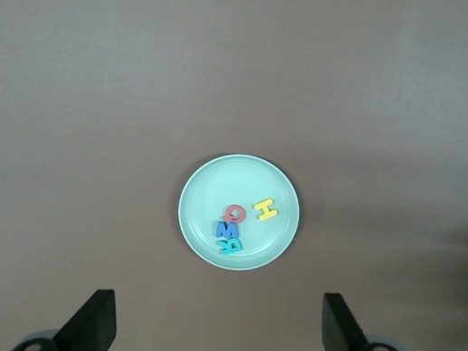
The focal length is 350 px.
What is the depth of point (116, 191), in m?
0.600
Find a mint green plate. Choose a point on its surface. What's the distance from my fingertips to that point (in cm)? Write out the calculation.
Where the fingertips would meet: pixel (219, 310), depth ≈ 16.4 cm
Mint green plate: pixel (242, 180), depth ≈ 59.3 cm
Forward = object depth - fingertip depth = 59.3 - 16.4 = 42.9 cm
Right of the fingertips ≈ 1.1 cm
Down from the fingertips ≈ -5.7 cm
Distance = sqrt(forward^2 + right^2 + down^2) = sqrt(42.9^2 + 1.1^2 + (-5.7)^2) = 43.3 cm
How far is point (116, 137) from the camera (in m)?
0.581
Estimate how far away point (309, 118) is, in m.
0.577
